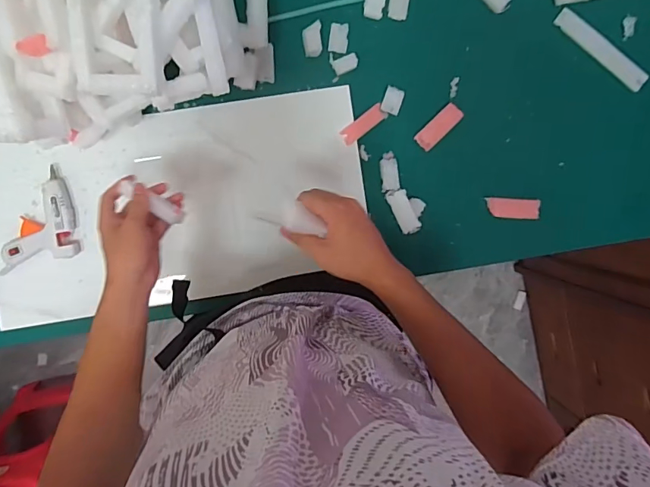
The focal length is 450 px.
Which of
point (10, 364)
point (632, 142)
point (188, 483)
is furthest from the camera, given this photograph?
point (10, 364)

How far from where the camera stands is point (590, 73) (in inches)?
29.06

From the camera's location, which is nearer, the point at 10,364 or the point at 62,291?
the point at 62,291

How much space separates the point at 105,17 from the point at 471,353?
20.29 inches

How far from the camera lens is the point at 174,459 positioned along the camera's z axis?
31.9 centimetres

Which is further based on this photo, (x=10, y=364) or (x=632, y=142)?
(x=10, y=364)

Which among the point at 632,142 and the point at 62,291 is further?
the point at 632,142

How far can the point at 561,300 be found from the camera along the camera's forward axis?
1272 mm

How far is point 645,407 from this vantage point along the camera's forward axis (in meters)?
1.06

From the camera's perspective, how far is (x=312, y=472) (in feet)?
0.91

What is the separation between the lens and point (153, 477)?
0.30 m

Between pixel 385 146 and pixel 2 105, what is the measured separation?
0.51m

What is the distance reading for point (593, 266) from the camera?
3.682ft

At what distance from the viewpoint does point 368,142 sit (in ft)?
2.33

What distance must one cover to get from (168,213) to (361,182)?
31.7 cm

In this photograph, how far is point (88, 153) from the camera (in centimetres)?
66.0

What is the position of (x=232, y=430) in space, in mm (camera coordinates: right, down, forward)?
(-68, 135, 336)

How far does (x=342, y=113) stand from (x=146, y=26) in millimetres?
328

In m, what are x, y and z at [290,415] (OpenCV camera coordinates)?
(-0.023, 0.113, 0.309)

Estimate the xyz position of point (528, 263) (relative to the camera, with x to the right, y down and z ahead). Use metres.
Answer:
(0.596, 0.054, 1.389)

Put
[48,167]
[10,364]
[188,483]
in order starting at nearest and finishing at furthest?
[188,483]
[48,167]
[10,364]

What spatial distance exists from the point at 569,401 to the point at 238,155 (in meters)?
1.20

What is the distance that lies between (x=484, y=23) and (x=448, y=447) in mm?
651
